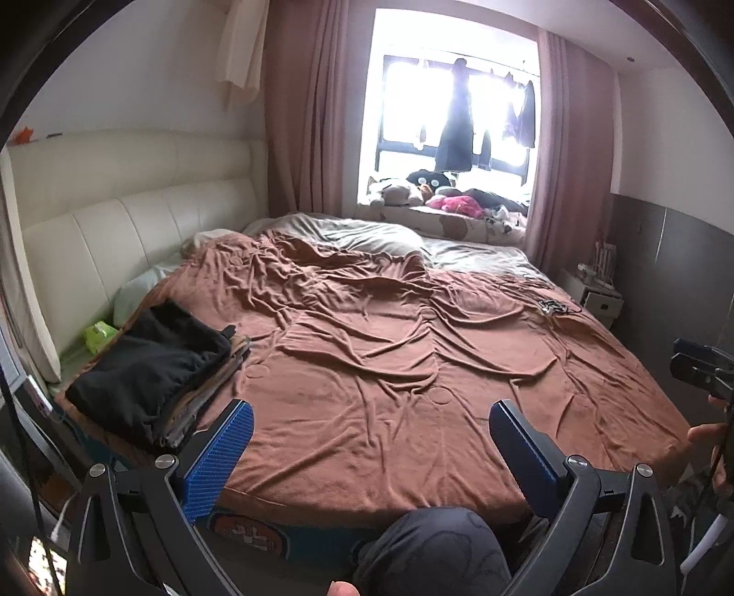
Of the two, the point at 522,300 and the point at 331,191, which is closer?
the point at 522,300

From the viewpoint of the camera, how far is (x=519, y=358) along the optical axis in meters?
0.677

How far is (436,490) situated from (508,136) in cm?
243.1

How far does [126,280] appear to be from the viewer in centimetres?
65.6

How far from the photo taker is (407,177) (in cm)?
216.5

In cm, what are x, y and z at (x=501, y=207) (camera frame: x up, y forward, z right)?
(78.4, 173.7, 94.3)

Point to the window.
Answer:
(413, 103)

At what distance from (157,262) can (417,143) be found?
6.932ft

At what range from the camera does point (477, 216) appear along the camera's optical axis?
1.756 meters

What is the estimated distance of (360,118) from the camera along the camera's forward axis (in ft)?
4.976

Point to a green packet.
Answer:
[98,334]

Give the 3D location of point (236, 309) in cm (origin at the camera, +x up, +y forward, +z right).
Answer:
(2.7, 76.2, -38.6)

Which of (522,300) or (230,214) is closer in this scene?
(522,300)

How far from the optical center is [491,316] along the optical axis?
86.1cm

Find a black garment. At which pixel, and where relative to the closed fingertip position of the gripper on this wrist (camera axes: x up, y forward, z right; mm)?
(160, 358), offset (-36, 269, -368)

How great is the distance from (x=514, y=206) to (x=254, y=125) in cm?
193.9

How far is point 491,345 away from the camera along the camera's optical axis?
2.387ft

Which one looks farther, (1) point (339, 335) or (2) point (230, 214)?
(2) point (230, 214)

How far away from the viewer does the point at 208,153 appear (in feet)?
3.398

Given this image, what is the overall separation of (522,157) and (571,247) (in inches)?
43.47
